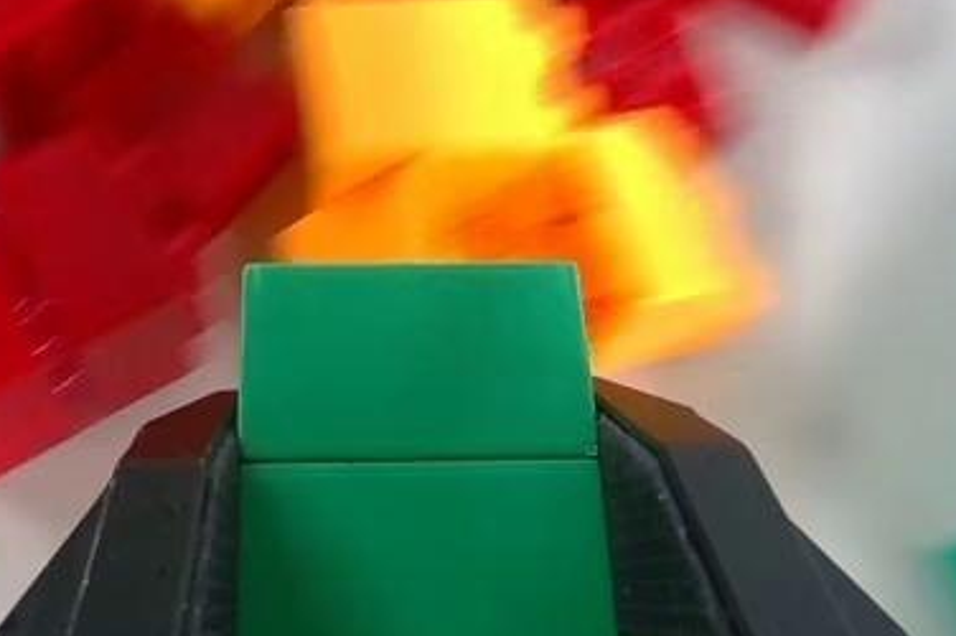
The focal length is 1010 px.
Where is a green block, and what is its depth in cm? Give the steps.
Location: (382, 359)
Edges: (242, 362), (588, 362)
Size in pixels = 588 − 242 = 346 px
Actual size ≈ 3.1 cm
Distance = focal length × actual size ÷ size in pixels = 1010 × 3.1 ÷ 346 = 9.0 cm
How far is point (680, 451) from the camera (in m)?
0.077
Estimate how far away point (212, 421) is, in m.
0.088
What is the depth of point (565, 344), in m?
0.092
